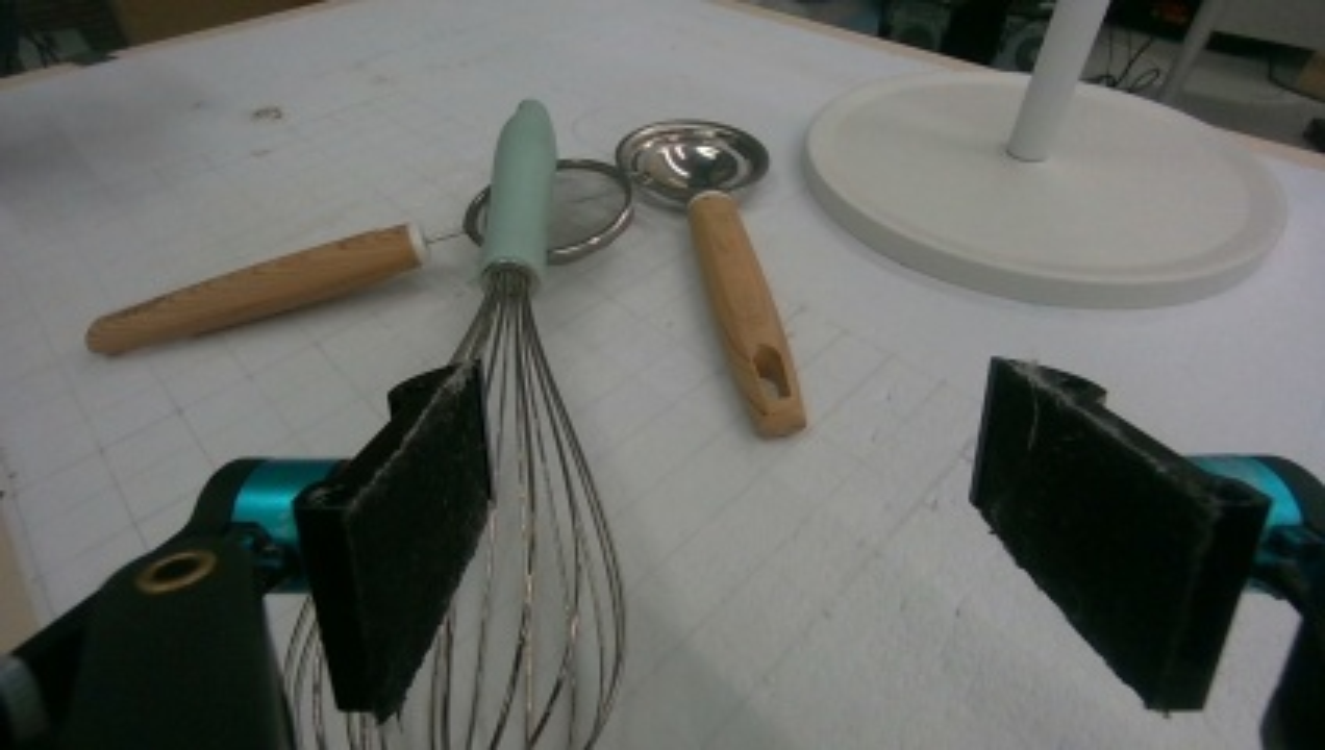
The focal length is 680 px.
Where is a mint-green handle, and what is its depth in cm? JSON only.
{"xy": [520, 179], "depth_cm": 24.2}
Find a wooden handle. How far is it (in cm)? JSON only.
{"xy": [745, 310], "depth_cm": 22.9}
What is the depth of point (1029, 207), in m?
0.278
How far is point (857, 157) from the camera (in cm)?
31.7
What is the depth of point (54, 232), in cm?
31.3
